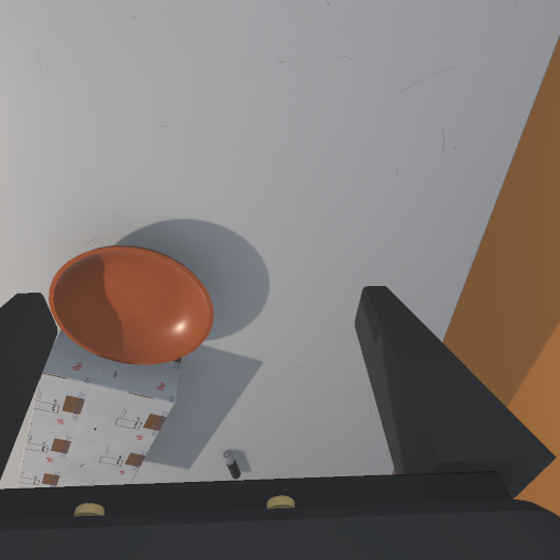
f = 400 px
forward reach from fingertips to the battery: 4.1 in
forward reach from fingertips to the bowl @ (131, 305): 4.8 in
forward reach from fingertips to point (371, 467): 4.3 in
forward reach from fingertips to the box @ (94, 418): 3.1 in
